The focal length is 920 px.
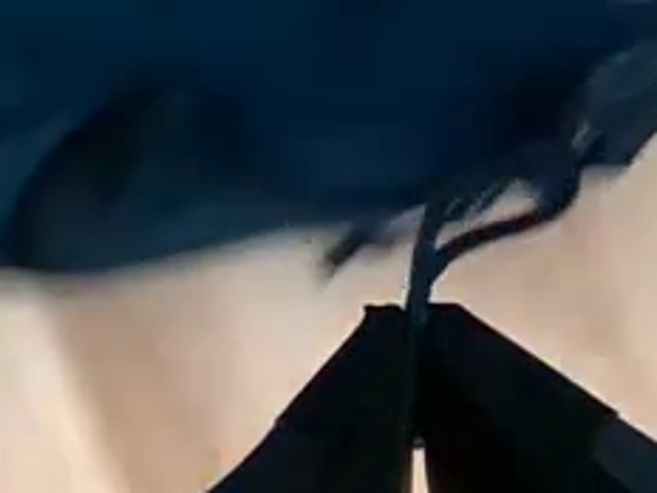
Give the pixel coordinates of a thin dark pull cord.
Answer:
[417,279]

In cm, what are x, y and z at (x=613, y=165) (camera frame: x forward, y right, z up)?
(22.2, 7.0, 2.0)

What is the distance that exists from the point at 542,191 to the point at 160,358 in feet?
0.341

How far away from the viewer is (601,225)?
0.225 meters

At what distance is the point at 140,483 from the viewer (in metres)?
0.239

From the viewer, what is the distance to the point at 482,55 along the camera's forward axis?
217mm

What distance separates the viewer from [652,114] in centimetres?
21.6

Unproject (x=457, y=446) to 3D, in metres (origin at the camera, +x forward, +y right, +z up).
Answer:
(0.085, 0.012, -0.018)

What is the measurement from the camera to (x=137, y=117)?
0.218m

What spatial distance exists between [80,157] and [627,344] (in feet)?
0.463

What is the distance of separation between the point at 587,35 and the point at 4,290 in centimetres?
15.7

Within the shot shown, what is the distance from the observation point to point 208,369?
0.235 metres

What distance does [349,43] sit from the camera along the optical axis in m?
0.218

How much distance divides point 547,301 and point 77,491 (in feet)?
0.424

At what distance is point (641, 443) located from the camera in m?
0.071
